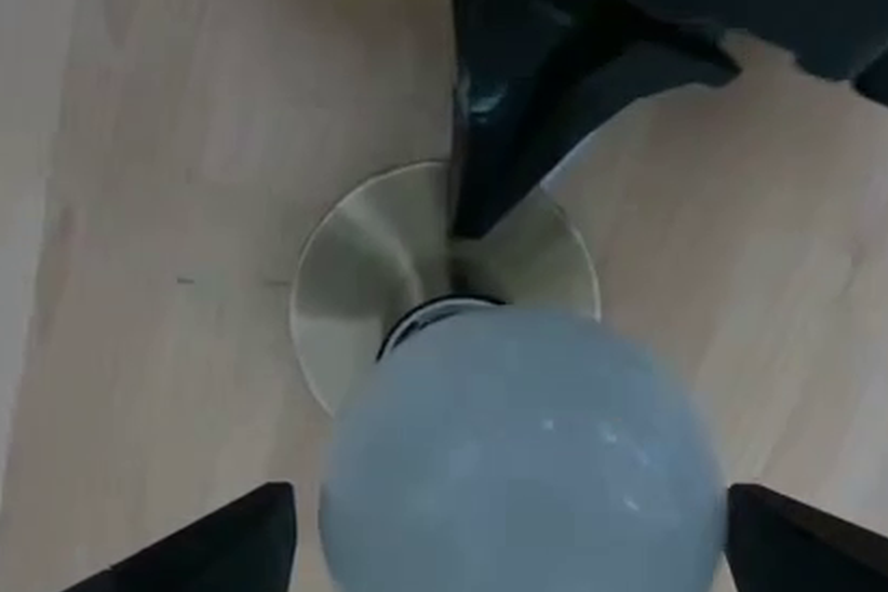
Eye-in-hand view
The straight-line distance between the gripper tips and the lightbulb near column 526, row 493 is 1.1 centimeters.
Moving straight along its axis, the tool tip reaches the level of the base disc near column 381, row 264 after 13.0 centimeters.
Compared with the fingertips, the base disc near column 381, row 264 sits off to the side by 3.0 centimeters left.
